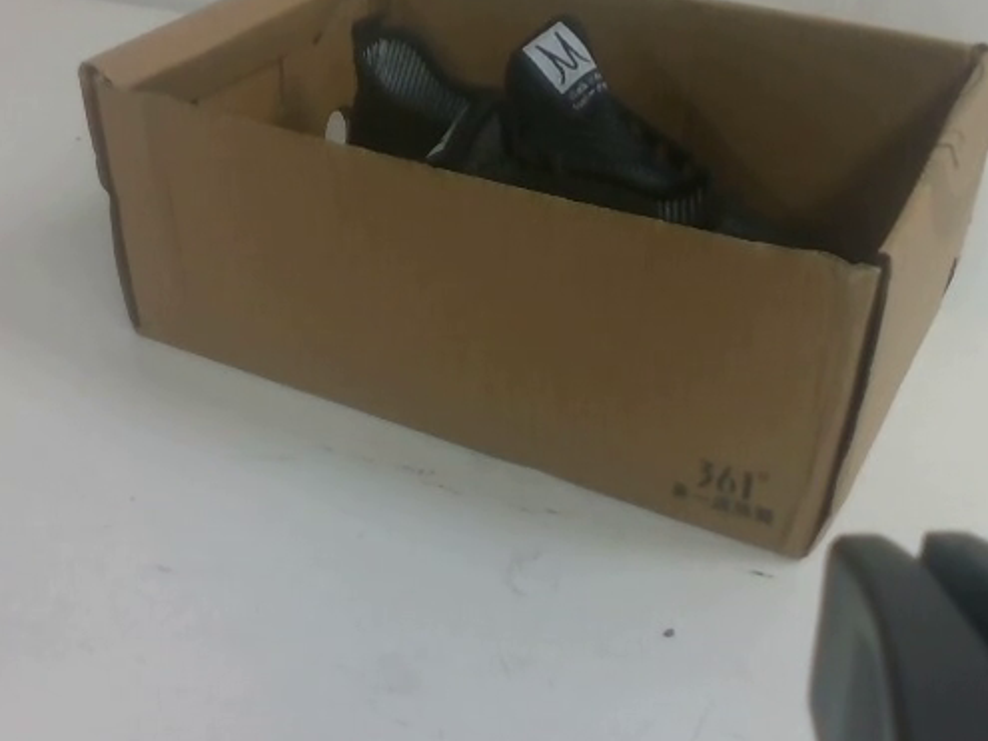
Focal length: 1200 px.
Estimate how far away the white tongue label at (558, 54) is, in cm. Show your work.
Real span ≈ 2.7 cm
Edges: (543, 34), (580, 81)
Apparent span = √((580 − 543)² + (81 − 34)²) = 60 px
Depth = focal length × real span ÷ apparent span = 1200 × 2.7 ÷ 60 = 54.0 cm
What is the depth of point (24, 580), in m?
0.423
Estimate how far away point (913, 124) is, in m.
0.541
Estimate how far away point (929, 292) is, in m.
0.506
